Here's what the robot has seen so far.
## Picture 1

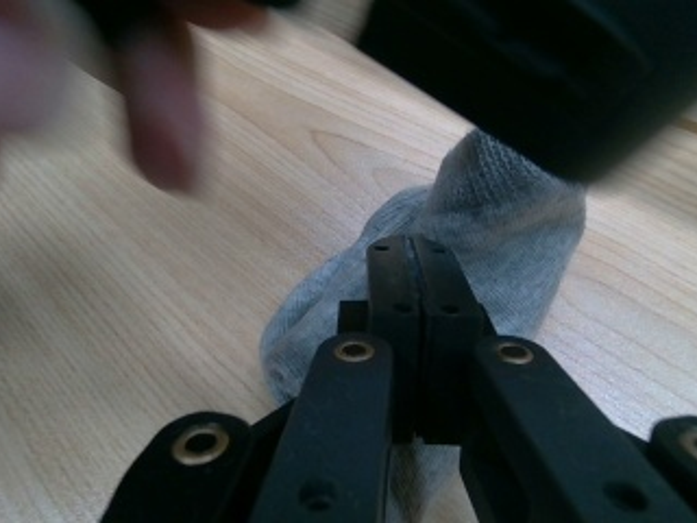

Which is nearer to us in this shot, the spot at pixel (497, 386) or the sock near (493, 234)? spot at pixel (497, 386)
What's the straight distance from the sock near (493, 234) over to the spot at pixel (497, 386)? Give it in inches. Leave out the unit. 1.6
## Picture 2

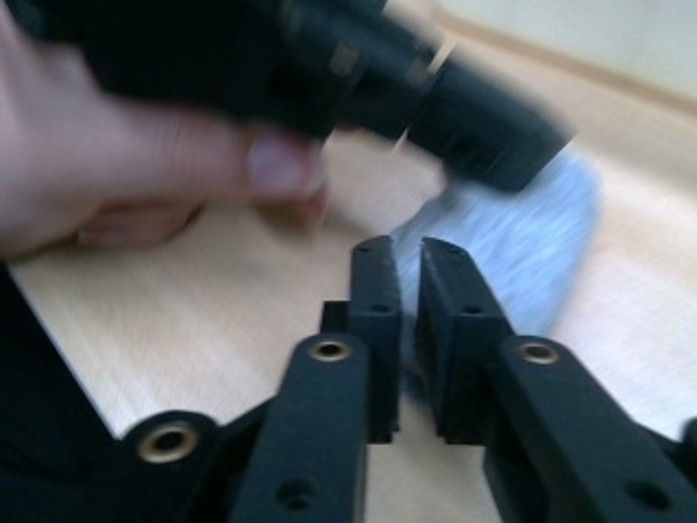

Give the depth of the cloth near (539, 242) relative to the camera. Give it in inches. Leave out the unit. 4.7
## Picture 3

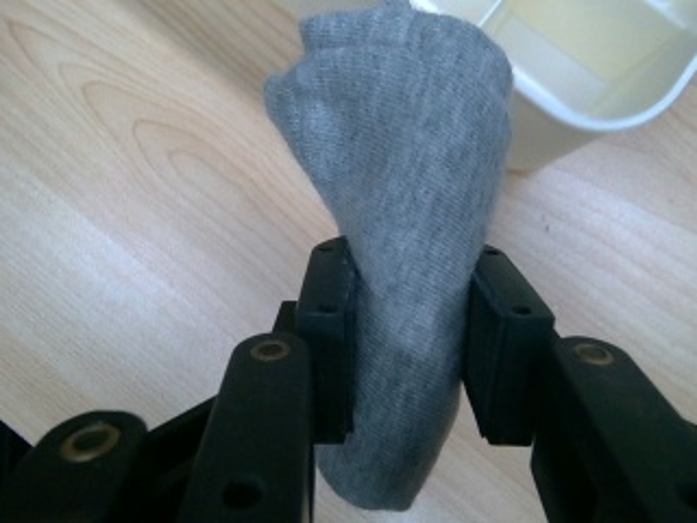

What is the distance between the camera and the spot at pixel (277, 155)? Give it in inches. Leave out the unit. 8.3
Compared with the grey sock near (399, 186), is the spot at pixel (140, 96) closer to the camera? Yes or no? No.
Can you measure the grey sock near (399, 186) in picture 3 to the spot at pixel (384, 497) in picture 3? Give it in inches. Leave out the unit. 2.3
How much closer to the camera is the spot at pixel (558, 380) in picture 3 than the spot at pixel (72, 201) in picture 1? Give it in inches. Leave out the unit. 3.9
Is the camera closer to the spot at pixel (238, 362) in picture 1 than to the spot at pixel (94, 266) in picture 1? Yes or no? Yes.
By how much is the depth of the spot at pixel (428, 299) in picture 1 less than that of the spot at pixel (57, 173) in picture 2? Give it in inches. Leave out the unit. 1.7
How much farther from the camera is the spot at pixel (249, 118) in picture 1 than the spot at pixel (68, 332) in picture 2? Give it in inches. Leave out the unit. 1.2
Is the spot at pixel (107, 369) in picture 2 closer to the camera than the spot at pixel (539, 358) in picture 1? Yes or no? No.
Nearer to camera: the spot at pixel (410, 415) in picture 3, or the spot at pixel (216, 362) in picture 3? spot at pixel (410, 415) in picture 3
